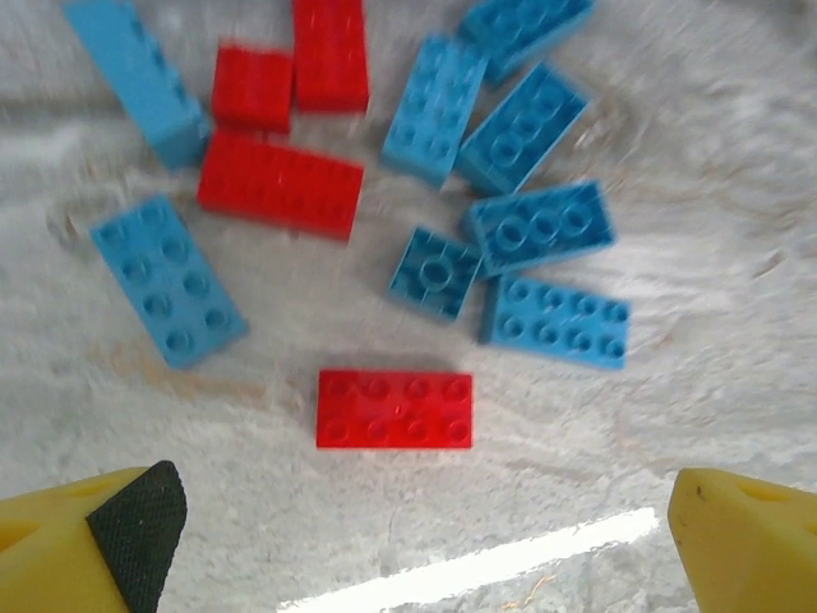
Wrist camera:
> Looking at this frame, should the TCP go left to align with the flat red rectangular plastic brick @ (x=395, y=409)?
yep
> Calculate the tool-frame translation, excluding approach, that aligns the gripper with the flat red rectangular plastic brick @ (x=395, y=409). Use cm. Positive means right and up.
(-1.0, -5.3)
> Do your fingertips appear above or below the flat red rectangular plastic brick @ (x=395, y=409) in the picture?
below
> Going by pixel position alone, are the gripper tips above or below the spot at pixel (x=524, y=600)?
above
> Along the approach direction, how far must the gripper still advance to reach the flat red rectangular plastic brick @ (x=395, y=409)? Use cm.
9.6
